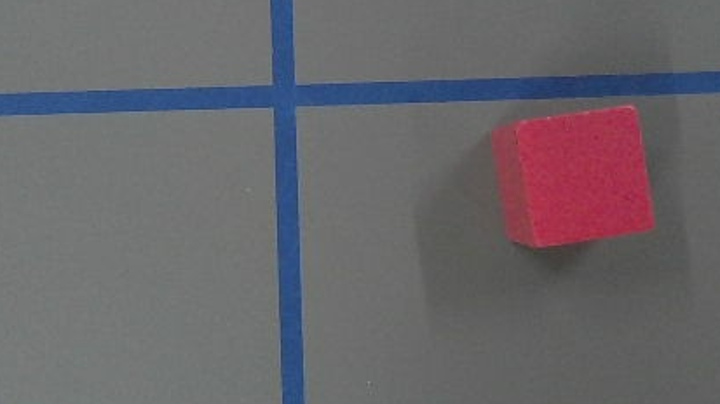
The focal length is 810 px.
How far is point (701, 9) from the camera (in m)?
0.374
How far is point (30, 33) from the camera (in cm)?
36.9
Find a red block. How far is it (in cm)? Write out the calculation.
Pixel: (574, 180)
Endpoints: (563, 116), (582, 240)
Apparent span = √((582 - 563)² + (240 - 116)²) = 125 px
Actual span ≈ 5.0 cm
Distance from the camera = focal length · actual span / apparent span = 810 · 5.0 / 125 = 32.4 cm
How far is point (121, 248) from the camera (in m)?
0.366
